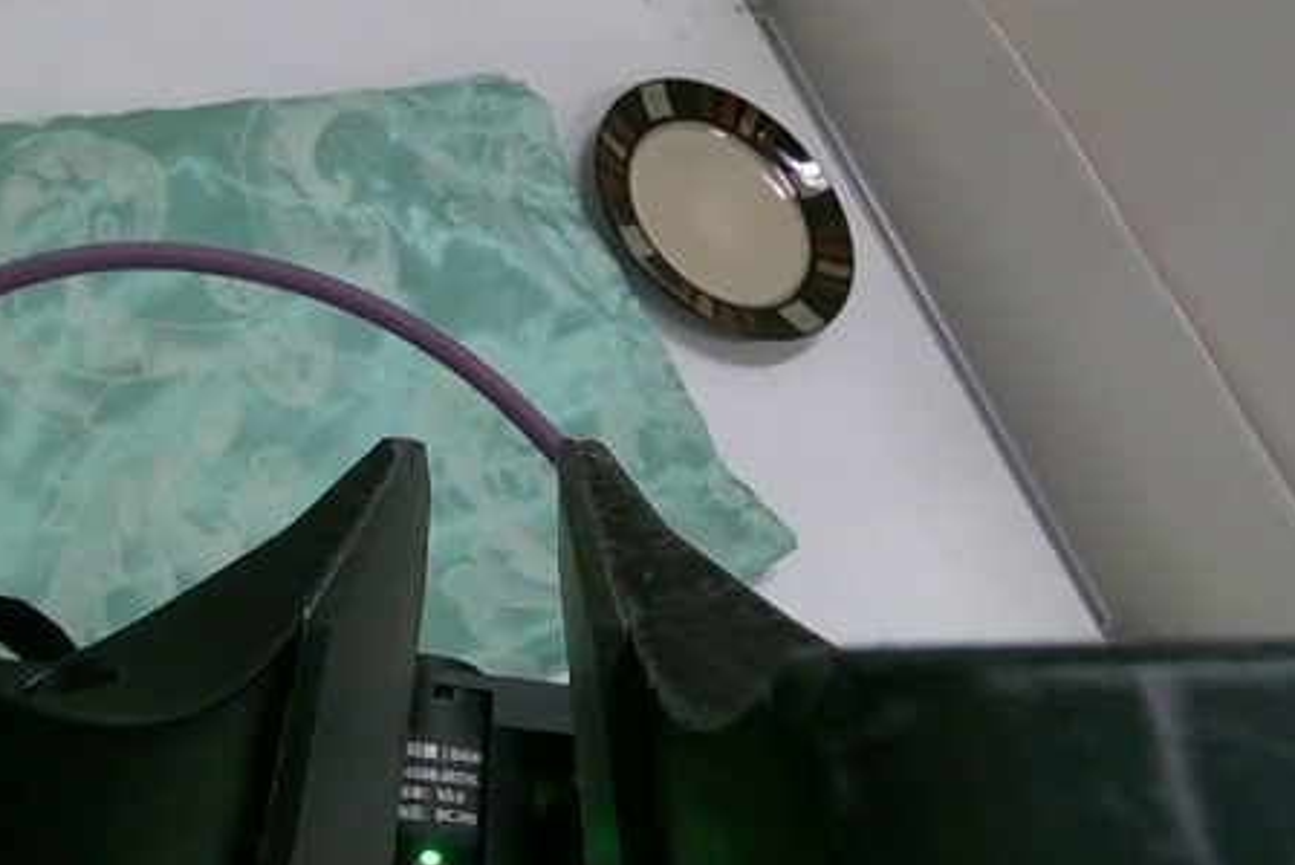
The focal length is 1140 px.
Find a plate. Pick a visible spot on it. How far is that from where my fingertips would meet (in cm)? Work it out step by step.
Where the fingertips would meet: at (486, 458), depth ≈ 14.9 cm
Plate: at (718, 203), depth ≈ 84.4 cm
Forward = object depth - fingertip depth = 84.4 - 14.9 = 69.5 cm
Right of the fingertips ≈ 14.5 cm
Down from the fingertips ≈ -11.3 cm
Distance = sqrt(forward^2 + right^2 + down^2) = sqrt(69.5^2 + 14.5^2 + (-11.3)^2) = 71.9 cm
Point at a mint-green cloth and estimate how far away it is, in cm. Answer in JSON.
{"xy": [114, 432], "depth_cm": 56.5}
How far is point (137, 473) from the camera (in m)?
0.56
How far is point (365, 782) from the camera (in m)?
0.11
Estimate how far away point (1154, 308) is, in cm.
82.2
